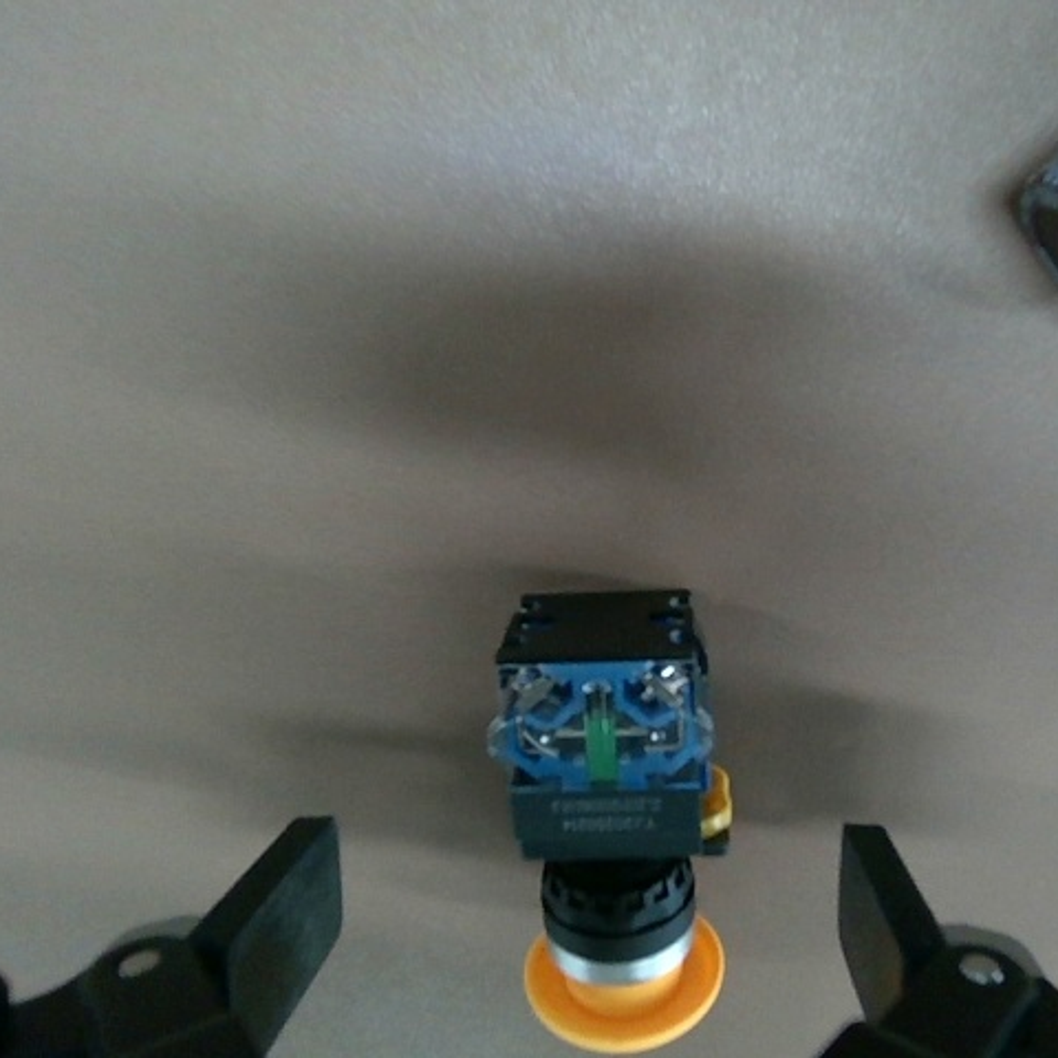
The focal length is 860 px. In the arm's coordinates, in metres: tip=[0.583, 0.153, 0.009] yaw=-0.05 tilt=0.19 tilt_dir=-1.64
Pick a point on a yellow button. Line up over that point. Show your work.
Yellow button: pixel (605, 827)
Spot straight below the gripper: (597, 842)
Offset right in the picture ≈ 0.002 m
Offset up in the picture ≈ 0.015 m
Picture right, in the arm's axes = (cos(yaw), sin(yaw)) = (cos(-0.05), sin(-0.05)) = (0.999, -0.050)
Picture up, in the arm's axes = (-sin(yaw), cos(yaw)) = (0.050, 0.999)
Move = offset right × picture right + offset up × picture up = 0.002 × (0.999, -0.050) + 0.015 × (0.050, 0.999) = (0.003, 0.015) m
Goal = tip + move = (0.583, 0.153) + (0.003, 0.015) = (0.586, 0.168) m
Distance to move = √(0.003² + 0.015²) = 0.015 m
Lined up already (within 0.02 m)? 0.015 < 0.02, so yes
